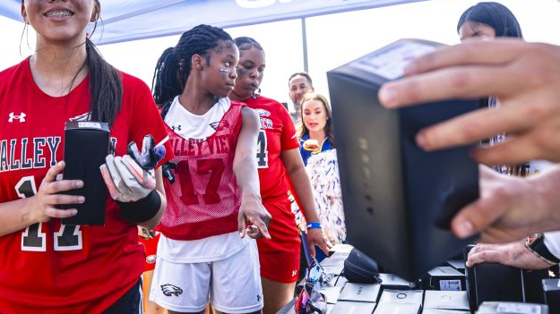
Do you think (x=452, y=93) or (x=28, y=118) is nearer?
(x=452, y=93)

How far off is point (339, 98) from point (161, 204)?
1.07 meters

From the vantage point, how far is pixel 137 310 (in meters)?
1.49

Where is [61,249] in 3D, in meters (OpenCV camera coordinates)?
(-0.55, 0.23, 1.34)

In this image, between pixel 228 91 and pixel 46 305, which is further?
pixel 228 91

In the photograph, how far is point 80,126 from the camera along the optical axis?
3.62 feet

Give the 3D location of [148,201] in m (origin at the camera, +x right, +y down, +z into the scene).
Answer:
(-0.34, 0.12, 1.41)

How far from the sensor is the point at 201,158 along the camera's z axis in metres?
2.44

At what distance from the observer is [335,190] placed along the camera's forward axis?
10.5ft

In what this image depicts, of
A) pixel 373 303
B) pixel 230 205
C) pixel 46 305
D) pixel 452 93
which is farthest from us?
pixel 230 205

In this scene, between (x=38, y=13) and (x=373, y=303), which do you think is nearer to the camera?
(x=38, y=13)

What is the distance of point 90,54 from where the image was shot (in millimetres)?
1538

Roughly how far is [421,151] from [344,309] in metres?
1.19

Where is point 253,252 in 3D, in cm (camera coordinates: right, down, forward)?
(-13, 43, 257)

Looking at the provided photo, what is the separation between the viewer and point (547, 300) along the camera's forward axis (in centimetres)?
115

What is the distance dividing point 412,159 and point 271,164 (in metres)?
2.44

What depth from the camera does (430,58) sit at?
0.49 m

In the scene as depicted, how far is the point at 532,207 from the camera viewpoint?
573mm

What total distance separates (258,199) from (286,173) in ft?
2.83

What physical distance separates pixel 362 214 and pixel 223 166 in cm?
194

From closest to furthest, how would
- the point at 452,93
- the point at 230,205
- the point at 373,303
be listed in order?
the point at 452,93 < the point at 373,303 < the point at 230,205

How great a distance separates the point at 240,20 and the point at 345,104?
4454 mm

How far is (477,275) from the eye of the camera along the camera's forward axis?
62.6 inches
